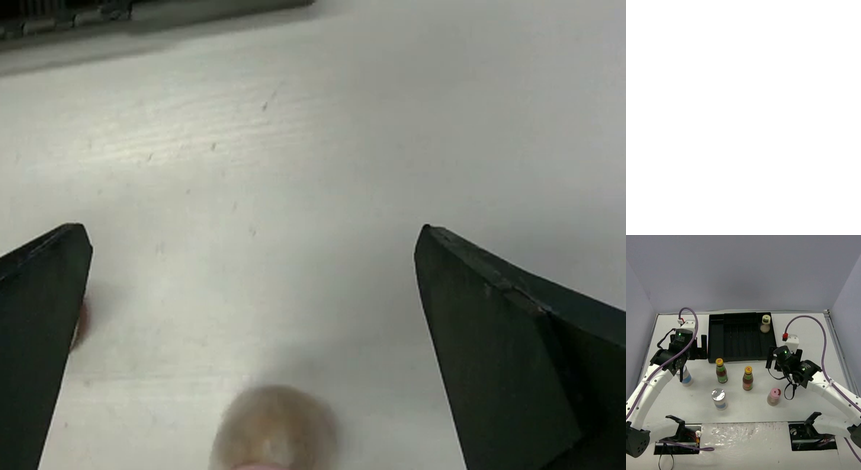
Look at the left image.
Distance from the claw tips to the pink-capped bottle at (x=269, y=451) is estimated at 14.1 centimetres.
